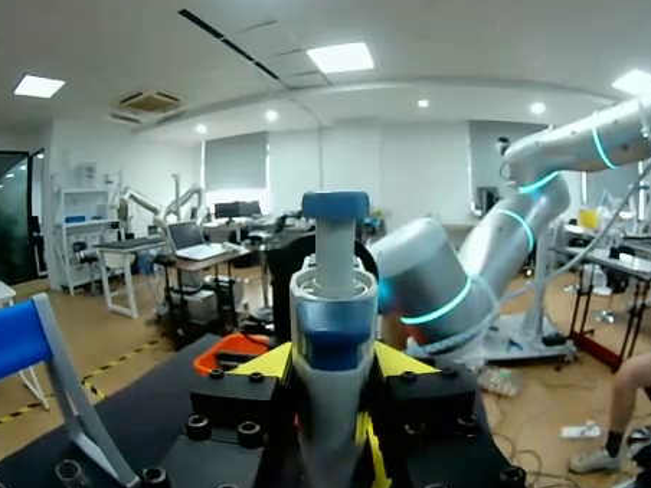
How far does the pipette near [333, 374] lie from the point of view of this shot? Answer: That's 11.2cm.
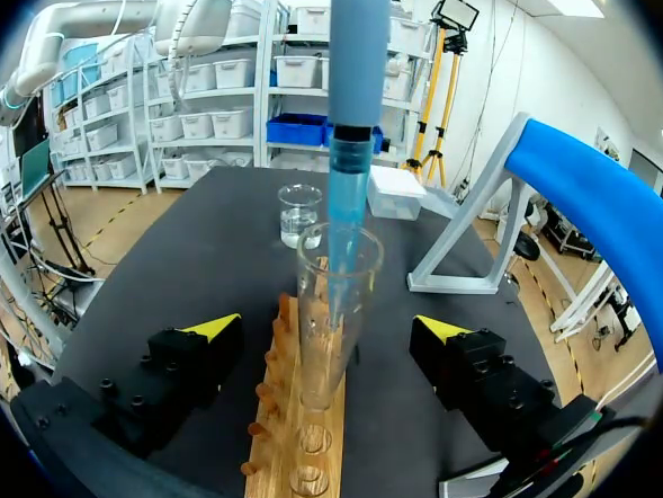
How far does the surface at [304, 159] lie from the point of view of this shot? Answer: That's 197.7cm.
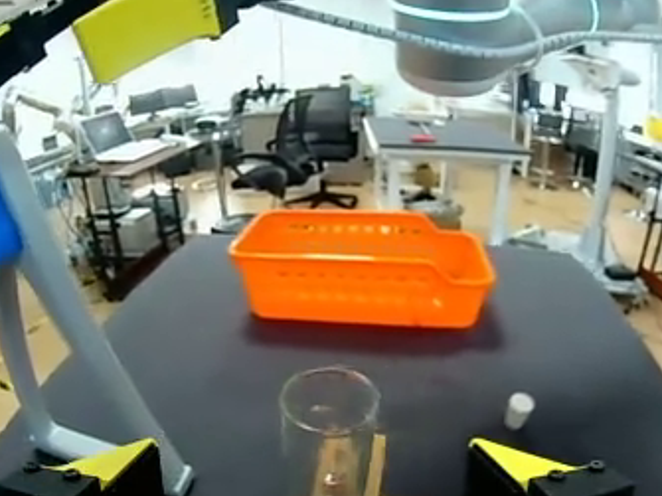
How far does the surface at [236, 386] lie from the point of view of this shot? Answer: That's 37.9cm.
